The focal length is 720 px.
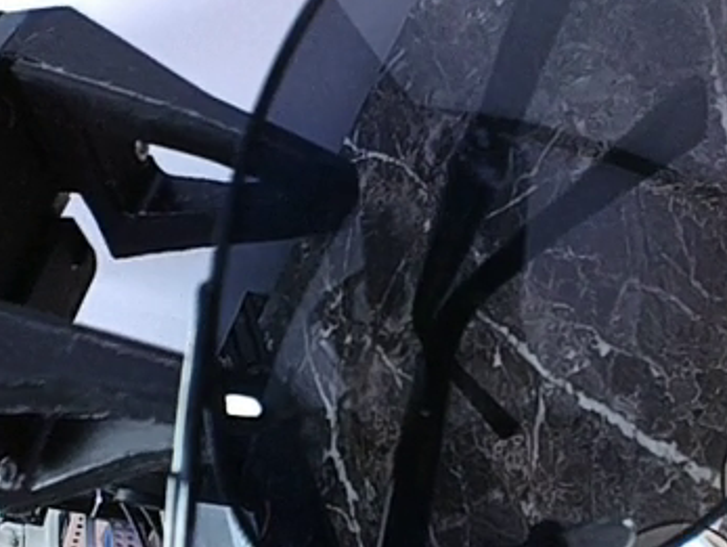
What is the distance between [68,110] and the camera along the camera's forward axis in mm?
139

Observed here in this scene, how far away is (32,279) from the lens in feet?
0.515

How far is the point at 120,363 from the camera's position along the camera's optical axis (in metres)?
0.105

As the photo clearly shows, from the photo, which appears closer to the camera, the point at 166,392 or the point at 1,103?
the point at 166,392

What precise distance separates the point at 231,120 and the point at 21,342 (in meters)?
0.059

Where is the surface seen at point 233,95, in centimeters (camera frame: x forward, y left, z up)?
(61.0, 11.3, 15.7)

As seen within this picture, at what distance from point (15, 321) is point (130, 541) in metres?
0.764

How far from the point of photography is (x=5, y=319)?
0.104 metres

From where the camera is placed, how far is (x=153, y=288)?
67.3cm

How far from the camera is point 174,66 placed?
1.923 feet

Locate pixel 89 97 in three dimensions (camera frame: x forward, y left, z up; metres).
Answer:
(0.135, 0.055, 0.036)

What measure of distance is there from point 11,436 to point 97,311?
1.865 ft

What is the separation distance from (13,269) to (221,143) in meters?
0.059

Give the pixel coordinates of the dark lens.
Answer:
(554, 237)

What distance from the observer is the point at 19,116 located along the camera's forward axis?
0.469 ft

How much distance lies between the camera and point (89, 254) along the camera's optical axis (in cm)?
17.7
